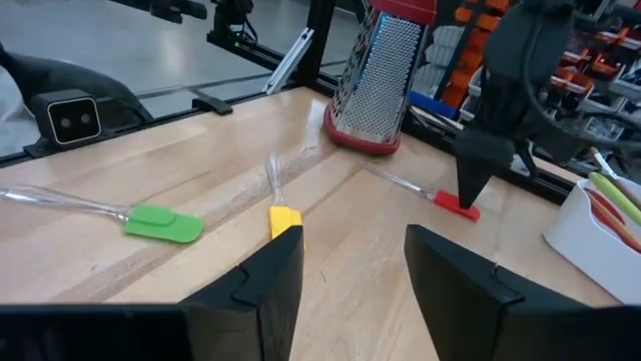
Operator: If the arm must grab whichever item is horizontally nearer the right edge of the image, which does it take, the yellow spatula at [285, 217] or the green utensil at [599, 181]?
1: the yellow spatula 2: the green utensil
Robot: 2
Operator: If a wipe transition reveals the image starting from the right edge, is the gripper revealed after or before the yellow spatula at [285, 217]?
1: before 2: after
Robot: 1
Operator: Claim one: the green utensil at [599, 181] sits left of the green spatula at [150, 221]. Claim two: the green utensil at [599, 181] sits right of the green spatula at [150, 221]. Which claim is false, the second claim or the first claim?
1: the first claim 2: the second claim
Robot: 1
